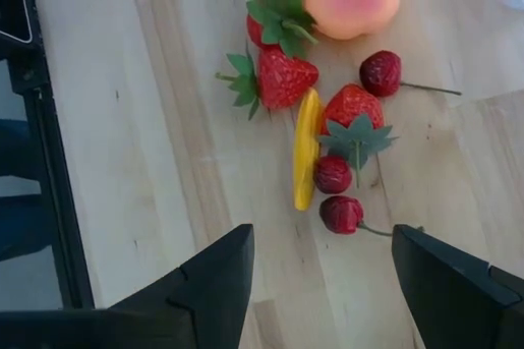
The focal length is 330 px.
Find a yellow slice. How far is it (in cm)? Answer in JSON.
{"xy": [309, 115], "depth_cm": 17.9}
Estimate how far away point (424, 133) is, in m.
0.18
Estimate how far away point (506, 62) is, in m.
0.18
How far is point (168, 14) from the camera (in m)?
0.20
